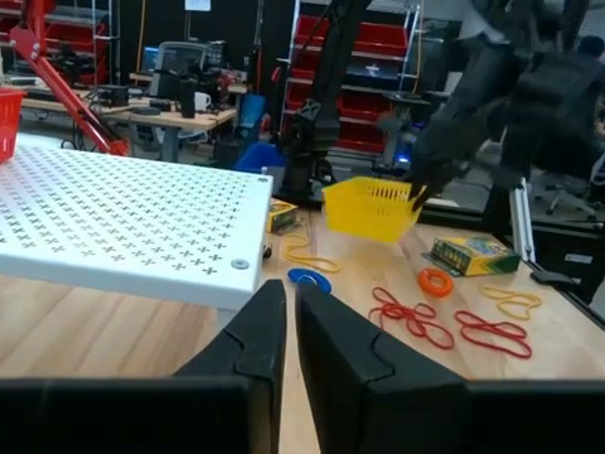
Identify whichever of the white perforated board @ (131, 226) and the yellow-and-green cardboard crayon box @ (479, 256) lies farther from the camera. the yellow-and-green cardboard crayon box
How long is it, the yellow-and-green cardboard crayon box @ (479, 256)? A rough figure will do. 116 millimetres
